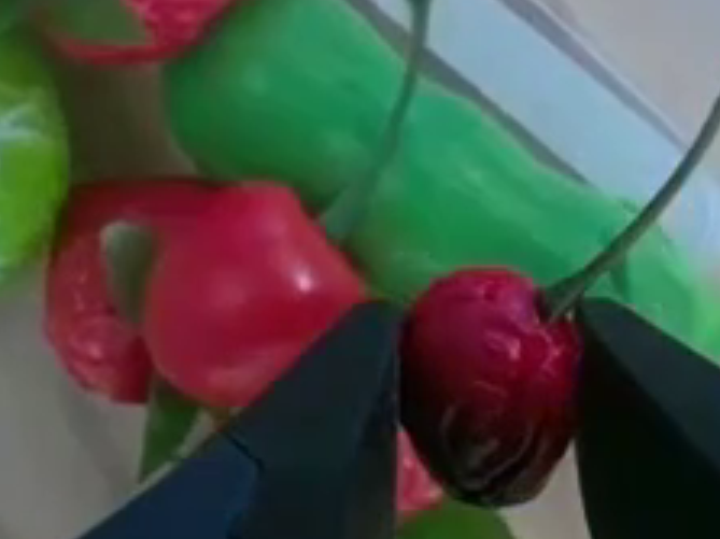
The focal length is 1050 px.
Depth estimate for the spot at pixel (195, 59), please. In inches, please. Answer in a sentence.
From the lens, the spot at pixel (195, 59) is about 5.2 in away.
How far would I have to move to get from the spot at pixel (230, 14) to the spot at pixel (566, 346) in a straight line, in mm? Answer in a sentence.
The 3D distance between the spot at pixel (230, 14) and the spot at pixel (566, 346) comes to 61 mm.
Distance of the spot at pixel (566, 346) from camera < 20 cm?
Yep.
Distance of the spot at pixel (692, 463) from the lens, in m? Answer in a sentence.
The distance from the camera to the spot at pixel (692, 463) is 0.073 m.
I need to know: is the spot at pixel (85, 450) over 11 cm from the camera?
Yep.
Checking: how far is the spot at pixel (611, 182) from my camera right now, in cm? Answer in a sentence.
The distance from the camera to the spot at pixel (611, 182) is 15.6 cm.
